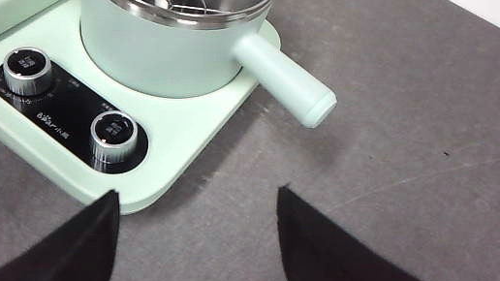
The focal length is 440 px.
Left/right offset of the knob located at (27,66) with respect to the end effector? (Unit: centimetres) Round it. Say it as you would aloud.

thirteen centimetres to the left

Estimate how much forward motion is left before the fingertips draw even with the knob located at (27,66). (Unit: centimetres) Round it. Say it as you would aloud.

twenty-one centimetres

